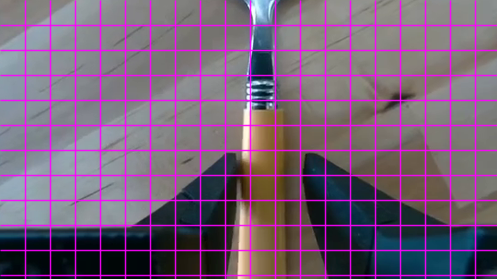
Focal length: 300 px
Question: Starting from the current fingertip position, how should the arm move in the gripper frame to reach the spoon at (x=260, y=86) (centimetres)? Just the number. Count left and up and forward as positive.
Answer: 0.6, 2.9, 0.1

